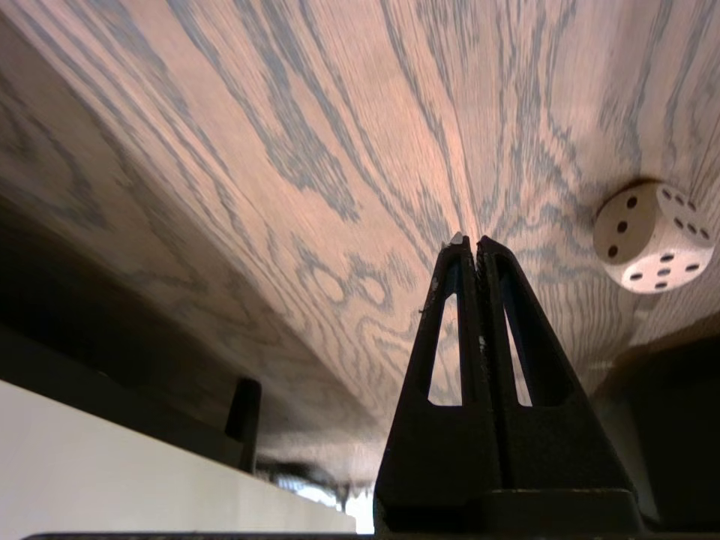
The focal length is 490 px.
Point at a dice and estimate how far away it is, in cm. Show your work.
Location: (654, 237)
Edges: (601, 263), (700, 213)
Apparent span = √((700 - 601)² + (263 - 213)²) = 111 px
Actual span ≈ 6.0 cm
Distance = focal length × actual span / apparent span = 490 × 6.0 / 111 = 26.5 cm
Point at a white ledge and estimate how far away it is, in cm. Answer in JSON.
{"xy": [101, 458], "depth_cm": 25.4}
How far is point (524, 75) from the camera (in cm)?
22.0
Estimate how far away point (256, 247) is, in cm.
32.4
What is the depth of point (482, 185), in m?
0.281
